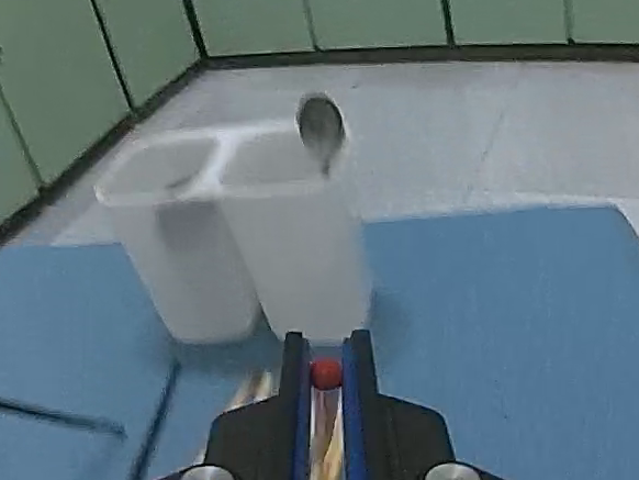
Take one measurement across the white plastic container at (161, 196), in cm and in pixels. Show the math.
True size: about 14.0 cm
Opposite edges: (154, 136), (197, 341)
Size in the image = sqrt((197 - 154)^2 + (341 - 136)^2) = 209 px
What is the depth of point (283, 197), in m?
0.353
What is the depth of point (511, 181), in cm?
143.3
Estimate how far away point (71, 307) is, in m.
0.510
